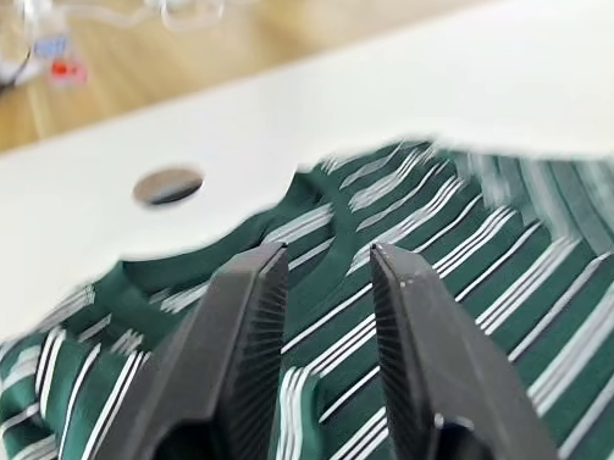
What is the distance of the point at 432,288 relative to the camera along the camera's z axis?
2.68 inches

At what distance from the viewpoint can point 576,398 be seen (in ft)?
0.543

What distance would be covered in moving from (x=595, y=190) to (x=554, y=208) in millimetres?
44

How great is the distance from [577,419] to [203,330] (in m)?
0.185

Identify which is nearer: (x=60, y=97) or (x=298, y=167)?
(x=298, y=167)

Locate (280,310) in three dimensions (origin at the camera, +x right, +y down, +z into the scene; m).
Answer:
(-0.006, 0.018, 0.082)

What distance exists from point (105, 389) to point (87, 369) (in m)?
0.016

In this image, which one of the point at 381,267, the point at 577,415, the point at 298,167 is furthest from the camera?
the point at 298,167

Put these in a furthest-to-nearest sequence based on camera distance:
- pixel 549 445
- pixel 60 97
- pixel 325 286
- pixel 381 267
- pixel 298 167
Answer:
pixel 60 97, pixel 298 167, pixel 325 286, pixel 381 267, pixel 549 445

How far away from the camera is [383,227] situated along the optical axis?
0.827ft

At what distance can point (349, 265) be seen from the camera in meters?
0.230

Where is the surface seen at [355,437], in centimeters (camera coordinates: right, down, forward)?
(2.2, 9.3, 16.4)

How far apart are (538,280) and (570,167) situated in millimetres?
136

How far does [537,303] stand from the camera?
201mm

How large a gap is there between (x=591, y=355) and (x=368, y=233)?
14.1 centimetres

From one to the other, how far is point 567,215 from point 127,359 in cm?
28.7

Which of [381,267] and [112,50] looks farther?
[112,50]

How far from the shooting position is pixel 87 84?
0.458 metres

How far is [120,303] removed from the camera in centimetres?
22.5

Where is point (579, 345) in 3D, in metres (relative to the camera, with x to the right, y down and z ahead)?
(0.144, 0.061, 0.183)

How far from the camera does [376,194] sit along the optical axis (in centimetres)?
27.7

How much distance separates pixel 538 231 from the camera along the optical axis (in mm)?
239

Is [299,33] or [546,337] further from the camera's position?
[299,33]
